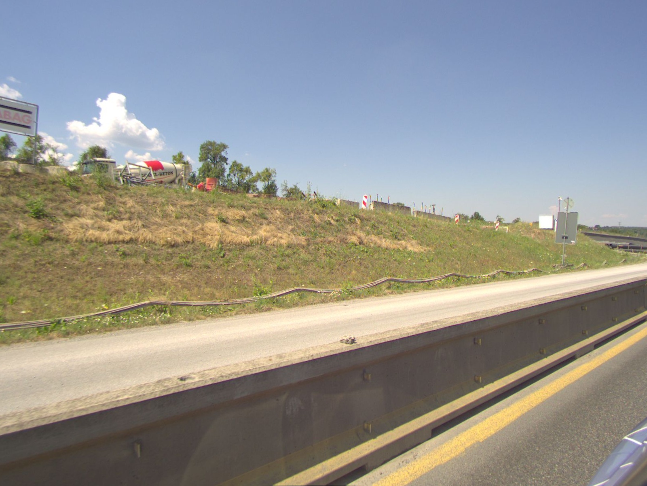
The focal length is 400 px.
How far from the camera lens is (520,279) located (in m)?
16.0

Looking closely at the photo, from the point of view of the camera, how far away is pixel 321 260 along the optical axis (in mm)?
15869

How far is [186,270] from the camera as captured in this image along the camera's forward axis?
39.6ft

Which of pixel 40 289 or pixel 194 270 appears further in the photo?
pixel 194 270

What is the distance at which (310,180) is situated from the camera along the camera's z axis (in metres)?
22.3

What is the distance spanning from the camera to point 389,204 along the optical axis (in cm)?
2807

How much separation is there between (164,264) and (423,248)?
14.8m

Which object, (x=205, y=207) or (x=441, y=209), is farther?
(x=441, y=209)

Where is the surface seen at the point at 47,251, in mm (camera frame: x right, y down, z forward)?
(-7346, 219, 10534)

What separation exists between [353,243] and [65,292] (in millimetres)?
12078

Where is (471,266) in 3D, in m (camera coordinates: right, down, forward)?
(7.67, 1.17, 20.98)

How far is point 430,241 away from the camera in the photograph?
23968mm

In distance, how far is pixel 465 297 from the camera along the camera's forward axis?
10.8 meters

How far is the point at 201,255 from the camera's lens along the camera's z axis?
13216mm

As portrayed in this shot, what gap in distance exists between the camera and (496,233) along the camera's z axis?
32541mm

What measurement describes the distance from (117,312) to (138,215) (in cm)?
715

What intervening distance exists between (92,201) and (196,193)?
466 centimetres

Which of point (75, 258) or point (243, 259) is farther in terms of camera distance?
point (243, 259)

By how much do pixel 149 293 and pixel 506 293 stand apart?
957cm

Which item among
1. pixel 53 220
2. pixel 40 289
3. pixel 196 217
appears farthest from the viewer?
pixel 196 217

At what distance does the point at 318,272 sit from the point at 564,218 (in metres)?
19.8

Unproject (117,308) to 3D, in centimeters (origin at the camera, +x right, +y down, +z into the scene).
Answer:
(-398, 121, 767)

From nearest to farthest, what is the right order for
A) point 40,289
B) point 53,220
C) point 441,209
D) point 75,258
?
point 40,289 → point 75,258 → point 53,220 → point 441,209
